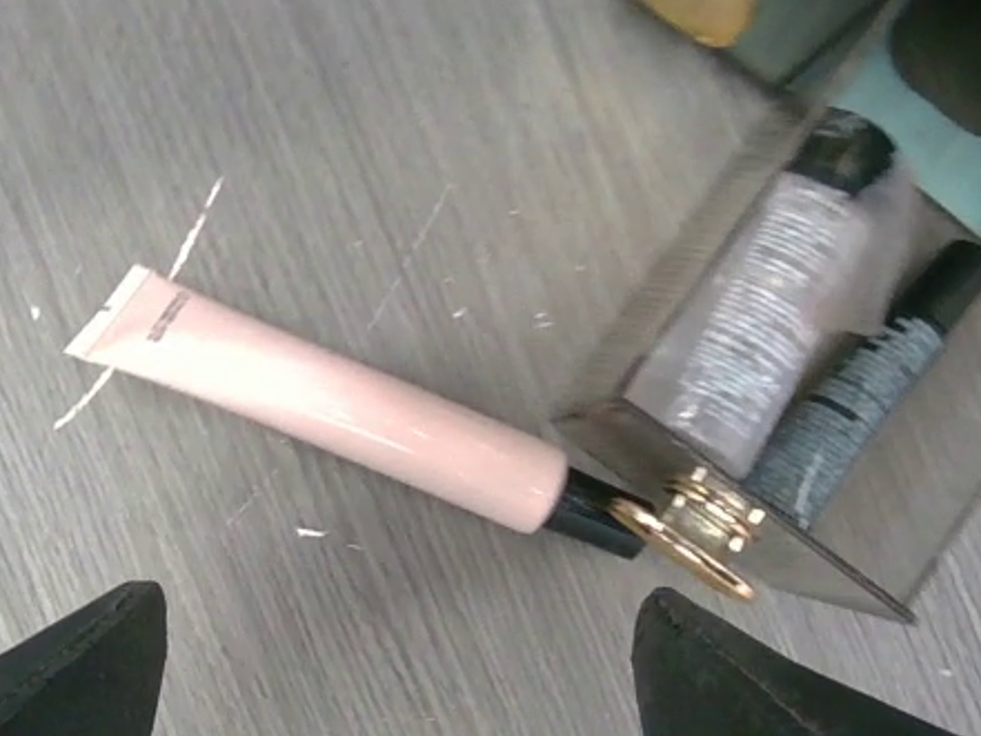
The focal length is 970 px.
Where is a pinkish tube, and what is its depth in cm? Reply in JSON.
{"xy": [163, 332], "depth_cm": 23.7}
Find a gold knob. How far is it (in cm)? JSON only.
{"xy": [719, 3], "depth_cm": 22.3}
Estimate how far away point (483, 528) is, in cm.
26.2
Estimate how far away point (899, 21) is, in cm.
25.6
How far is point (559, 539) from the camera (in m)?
0.264
